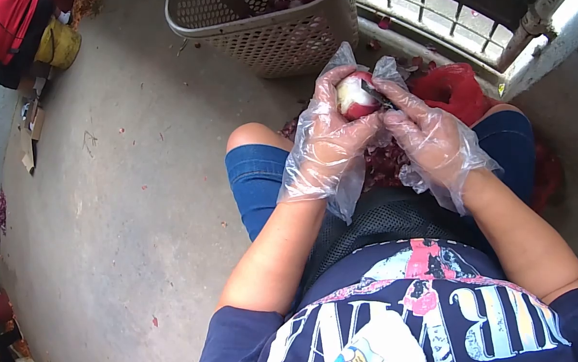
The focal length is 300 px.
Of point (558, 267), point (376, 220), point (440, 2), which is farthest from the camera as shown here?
point (440, 2)

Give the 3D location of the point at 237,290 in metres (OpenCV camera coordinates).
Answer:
(-0.061, 0.124, 0.319)

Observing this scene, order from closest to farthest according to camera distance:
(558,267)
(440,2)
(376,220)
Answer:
(558,267) < (376,220) < (440,2)

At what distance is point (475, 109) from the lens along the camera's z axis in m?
0.55

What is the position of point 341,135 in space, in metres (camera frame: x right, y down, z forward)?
(0.050, -0.044, 0.278)

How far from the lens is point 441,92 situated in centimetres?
72.5

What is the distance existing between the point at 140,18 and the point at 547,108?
1.65 meters

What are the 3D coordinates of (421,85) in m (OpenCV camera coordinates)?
(0.360, -0.259, 0.725)

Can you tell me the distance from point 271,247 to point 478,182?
0.725 feet

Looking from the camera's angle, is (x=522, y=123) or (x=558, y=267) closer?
(x=558, y=267)

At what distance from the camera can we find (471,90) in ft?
1.81

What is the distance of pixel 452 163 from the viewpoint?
23.5cm

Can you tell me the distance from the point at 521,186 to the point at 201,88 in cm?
100.0

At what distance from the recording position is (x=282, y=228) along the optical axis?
31.0 centimetres

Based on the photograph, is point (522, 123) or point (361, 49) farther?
point (361, 49)

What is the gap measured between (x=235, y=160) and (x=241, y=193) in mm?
54

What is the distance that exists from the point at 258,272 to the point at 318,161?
13.8 centimetres

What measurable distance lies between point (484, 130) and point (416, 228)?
9.28 inches

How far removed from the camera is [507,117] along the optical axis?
0.39 meters

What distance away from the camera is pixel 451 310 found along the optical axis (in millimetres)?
195

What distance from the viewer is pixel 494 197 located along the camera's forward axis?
0.23 metres

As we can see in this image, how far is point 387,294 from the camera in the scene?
0.763ft
